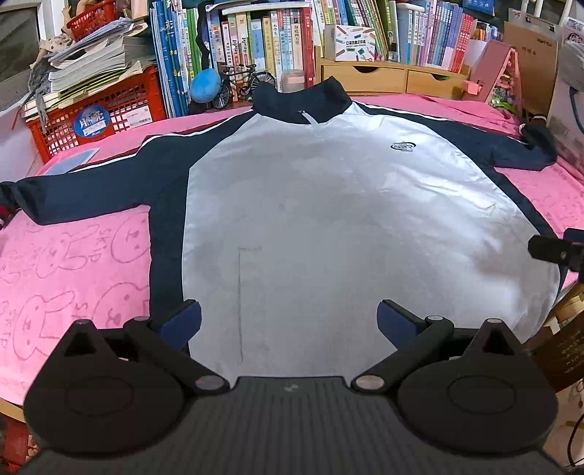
1. Depth of pixel 468,213 from the viewer? (in centimeters)
about 24.9 cm
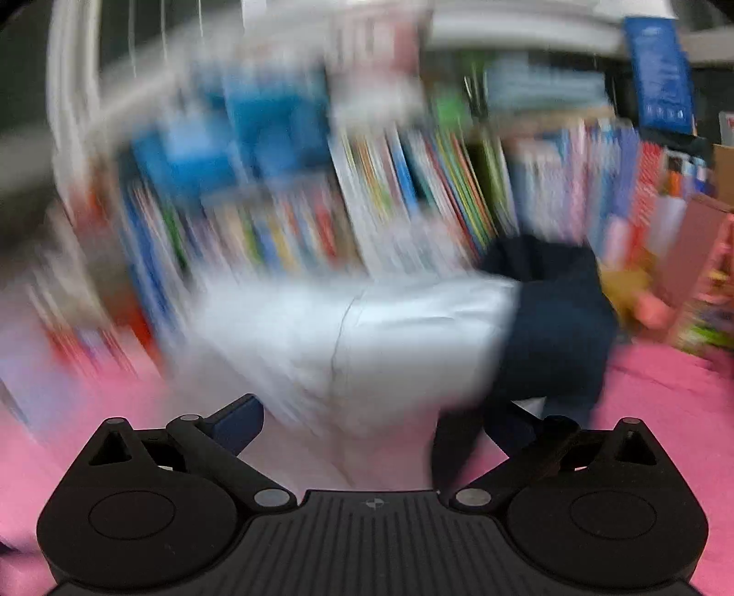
2. Depth of pixel 289,149 from the viewer? (in centimeters)
about 45.7 cm
